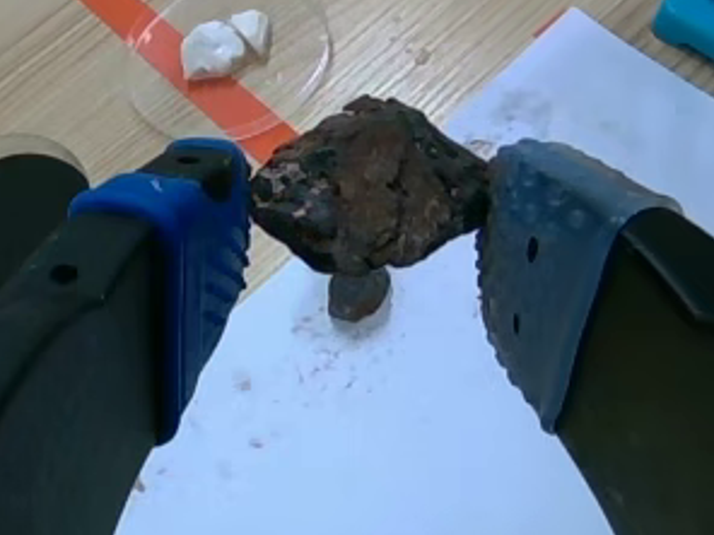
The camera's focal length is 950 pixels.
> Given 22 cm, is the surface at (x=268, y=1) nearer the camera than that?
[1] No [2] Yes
[1] No
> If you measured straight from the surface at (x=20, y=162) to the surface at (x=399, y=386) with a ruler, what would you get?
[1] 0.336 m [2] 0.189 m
[2] 0.189 m
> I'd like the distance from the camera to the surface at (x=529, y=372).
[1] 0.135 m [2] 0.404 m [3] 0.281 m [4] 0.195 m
[1] 0.135 m
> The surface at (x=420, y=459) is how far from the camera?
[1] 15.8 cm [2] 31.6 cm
[2] 31.6 cm
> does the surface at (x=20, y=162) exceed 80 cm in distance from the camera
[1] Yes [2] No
[2] No
